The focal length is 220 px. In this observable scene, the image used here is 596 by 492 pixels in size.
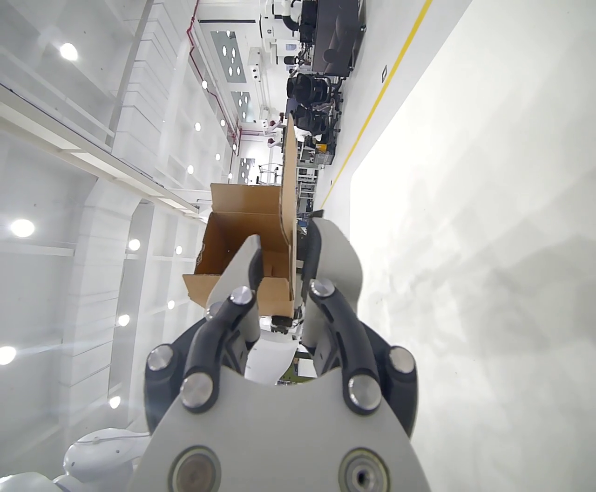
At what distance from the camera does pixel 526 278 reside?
0.529 feet

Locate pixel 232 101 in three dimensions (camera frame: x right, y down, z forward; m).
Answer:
(-1.698, -3.450, 5.748)

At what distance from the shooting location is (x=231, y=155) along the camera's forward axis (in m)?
5.955

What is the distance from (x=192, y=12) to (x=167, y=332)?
256.87 inches

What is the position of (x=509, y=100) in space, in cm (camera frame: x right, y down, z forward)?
(19.5, -12.0, 18.5)

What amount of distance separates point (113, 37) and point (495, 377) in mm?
5023

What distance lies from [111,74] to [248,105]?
3.189 m

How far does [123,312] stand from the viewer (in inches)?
152.97

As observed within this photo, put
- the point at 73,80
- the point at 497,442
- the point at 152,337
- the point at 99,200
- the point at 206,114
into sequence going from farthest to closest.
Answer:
1. the point at 206,114
2. the point at 152,337
3. the point at 99,200
4. the point at 73,80
5. the point at 497,442

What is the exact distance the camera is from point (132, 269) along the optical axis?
4101mm

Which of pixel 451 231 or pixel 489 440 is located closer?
pixel 489 440

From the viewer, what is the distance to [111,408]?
10.833 feet

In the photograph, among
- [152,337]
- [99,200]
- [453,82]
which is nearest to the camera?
[453,82]

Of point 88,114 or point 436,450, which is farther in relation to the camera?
point 88,114

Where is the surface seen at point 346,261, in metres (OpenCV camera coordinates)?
(0.023, 0.013, 0.102)

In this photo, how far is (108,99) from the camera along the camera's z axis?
10.348 ft

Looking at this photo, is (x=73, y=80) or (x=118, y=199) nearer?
(x=73, y=80)

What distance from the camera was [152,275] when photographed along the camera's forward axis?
4298mm

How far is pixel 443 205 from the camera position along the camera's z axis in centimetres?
27.5

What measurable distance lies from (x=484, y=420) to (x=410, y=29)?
1.926m

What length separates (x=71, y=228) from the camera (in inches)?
127.89

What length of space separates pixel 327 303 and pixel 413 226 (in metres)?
0.308

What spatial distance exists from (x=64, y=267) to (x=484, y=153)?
475.6cm
